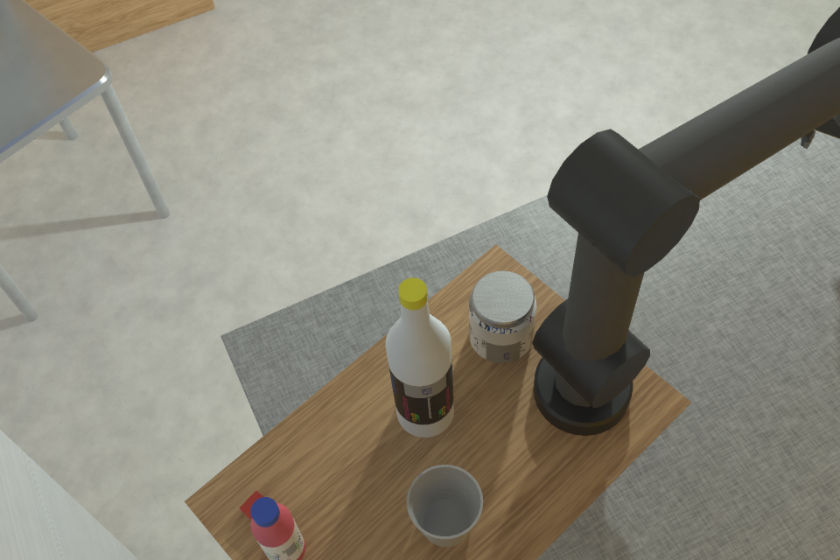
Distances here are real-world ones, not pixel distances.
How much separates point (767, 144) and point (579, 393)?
0.363 m

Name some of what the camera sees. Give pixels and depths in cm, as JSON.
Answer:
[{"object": "bottle", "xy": [420, 364], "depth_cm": 103.6}]

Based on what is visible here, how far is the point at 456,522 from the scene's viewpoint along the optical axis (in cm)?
113.1

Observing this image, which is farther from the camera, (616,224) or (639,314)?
(639,314)

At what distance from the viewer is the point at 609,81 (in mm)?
2377

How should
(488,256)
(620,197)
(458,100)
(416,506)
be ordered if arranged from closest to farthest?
(620,197), (416,506), (488,256), (458,100)

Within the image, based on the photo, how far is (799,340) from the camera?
1.248 meters

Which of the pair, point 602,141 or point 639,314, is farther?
point 639,314

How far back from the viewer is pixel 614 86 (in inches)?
93.21

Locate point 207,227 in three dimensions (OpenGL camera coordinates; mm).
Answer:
(-503, 124, -2185)

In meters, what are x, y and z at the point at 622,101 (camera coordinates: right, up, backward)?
(0.514, 0.454, -2.338)

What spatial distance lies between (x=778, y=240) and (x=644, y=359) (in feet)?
1.231

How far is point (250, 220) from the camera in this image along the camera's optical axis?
7.189ft

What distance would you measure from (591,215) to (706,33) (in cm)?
182.0

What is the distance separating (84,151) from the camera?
2335 mm

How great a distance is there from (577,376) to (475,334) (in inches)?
7.01

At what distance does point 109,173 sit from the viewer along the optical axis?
2.292m

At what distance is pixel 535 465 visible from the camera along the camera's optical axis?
3.841 feet
